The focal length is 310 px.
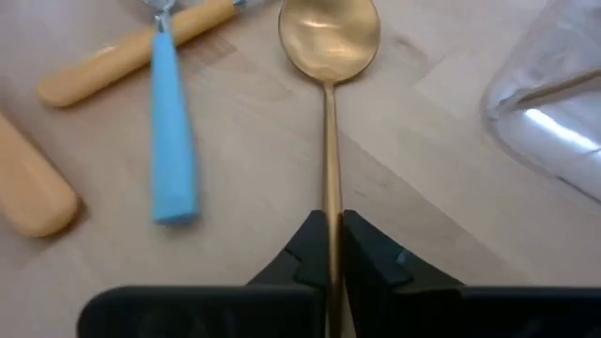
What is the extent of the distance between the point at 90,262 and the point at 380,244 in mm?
93

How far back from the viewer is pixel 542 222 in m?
0.12

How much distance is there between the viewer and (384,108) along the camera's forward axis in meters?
0.14

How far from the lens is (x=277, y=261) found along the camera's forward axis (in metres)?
0.07

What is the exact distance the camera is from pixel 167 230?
0.10 meters

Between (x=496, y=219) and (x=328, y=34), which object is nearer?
(x=496, y=219)

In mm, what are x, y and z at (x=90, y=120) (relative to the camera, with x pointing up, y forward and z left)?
(19, 121, 86)

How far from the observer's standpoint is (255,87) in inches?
5.33

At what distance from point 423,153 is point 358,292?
74 mm

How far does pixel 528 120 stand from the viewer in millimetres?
140

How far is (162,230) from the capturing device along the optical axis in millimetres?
105

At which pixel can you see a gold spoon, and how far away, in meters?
(329, 38), 0.140 meters

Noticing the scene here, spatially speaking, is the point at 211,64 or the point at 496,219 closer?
the point at 496,219

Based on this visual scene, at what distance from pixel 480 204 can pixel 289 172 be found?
0.253 feet

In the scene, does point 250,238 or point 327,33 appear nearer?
point 250,238

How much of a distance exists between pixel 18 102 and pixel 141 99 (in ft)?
0.15

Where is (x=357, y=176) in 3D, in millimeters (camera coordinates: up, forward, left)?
(-3, 121, -21)

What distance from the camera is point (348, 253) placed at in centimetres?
8.5
